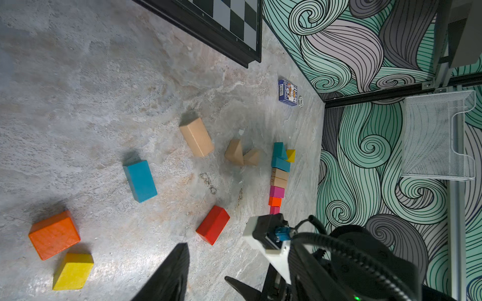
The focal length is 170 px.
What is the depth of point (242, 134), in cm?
40.7
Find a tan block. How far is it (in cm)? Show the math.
Position in the image: (194, 133)
Edges: (189, 123), (206, 155)
Size in pixels = √((206 − 189)² + (155 − 123)²) = 36 px
Real size ≈ 5.8 cm
Distance = focal length × real size ÷ size in pixels = 170 × 5.8 ÷ 36 = 27.4 cm
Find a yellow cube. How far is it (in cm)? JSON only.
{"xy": [71, 276], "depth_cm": 18.0}
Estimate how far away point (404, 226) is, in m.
0.620
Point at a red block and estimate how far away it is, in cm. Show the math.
Position in the image: (209, 229)
Edges: (204, 218), (222, 230)
Size in pixels = √((222 − 204)² + (230 − 218)²) = 22 px
Real size ≈ 3.9 cm
Distance = focal length × real size ÷ size in pixels = 170 × 3.9 ÷ 22 = 30.1 cm
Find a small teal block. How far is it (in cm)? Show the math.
Position in the image: (138, 171)
Edges: (134, 163), (147, 199)
Size in pixels = √((147 − 134)² + (199 − 163)²) = 38 px
Real size ≈ 4.9 cm
Distance = focal length × real size ÷ size in pixels = 170 × 4.9 ÷ 38 = 21.9 cm
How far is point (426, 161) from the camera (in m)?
0.554
